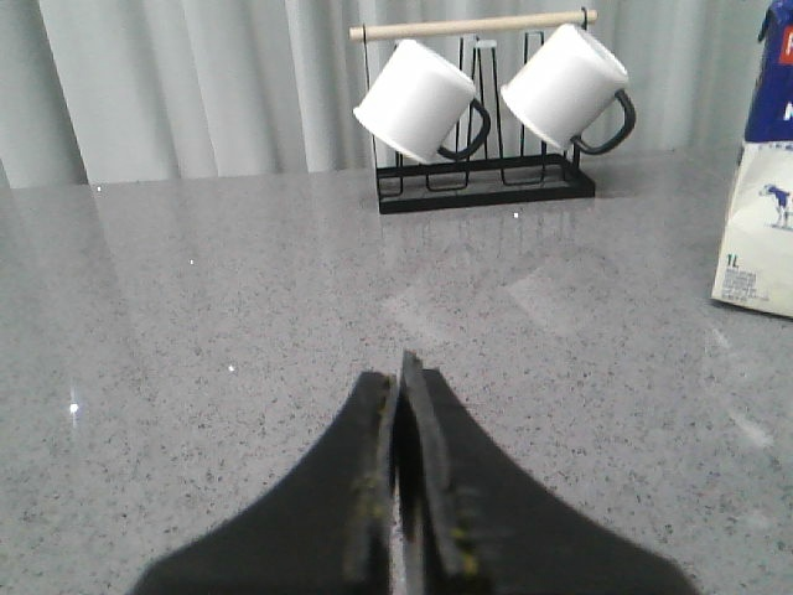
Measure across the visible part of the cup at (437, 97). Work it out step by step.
Real size ≈ 9.0 cm
Edges: (400, 152), (458, 68)
Size in the image = √((458 - 400)² + (152 - 68)²) = 102 px
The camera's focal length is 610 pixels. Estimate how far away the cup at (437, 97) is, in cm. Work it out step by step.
Distance from the camera = focal length · real size / size in the image = 610 · 9.0 / 102 = 53.8 cm
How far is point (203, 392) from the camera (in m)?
0.368
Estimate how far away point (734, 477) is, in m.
0.277
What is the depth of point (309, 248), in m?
0.562
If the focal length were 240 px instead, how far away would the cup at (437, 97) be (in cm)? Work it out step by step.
Distance from the camera = focal length · real size / size in the image = 240 · 9.0 / 102 = 21.2 cm
